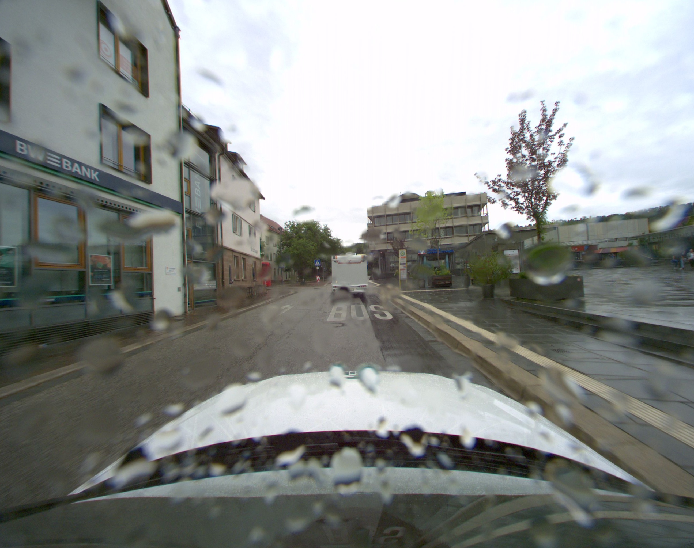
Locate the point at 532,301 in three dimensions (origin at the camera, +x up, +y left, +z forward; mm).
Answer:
(-972, -6025, 8663)

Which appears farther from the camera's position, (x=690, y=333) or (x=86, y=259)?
(x=86, y=259)

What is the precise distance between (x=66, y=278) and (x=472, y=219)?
168ft

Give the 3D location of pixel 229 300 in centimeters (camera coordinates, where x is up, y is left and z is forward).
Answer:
(-161, 712, 1511)

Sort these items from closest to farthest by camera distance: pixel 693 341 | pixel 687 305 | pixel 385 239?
pixel 693 341
pixel 687 305
pixel 385 239

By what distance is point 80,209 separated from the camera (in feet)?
23.2

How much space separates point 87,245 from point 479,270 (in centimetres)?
1294

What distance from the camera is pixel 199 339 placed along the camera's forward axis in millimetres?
6483

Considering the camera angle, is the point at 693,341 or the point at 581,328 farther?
the point at 581,328

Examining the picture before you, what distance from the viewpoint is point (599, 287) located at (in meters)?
11.6

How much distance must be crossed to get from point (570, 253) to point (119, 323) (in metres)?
78.7

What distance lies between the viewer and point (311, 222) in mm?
51962

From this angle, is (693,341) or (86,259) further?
(86,259)

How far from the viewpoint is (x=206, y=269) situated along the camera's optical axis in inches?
559

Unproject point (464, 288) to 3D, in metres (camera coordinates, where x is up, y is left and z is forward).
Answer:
(-0.99, -6.94, 16.01)

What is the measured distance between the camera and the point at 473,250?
18561 millimetres

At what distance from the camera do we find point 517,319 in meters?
6.79

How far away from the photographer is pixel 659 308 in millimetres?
5957

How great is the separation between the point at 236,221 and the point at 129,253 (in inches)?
359

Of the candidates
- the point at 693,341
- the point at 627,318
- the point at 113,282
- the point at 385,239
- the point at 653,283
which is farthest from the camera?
the point at 385,239

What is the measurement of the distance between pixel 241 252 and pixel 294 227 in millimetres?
31959

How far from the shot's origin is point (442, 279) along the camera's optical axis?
63.7 feet

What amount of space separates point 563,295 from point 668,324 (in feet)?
13.6
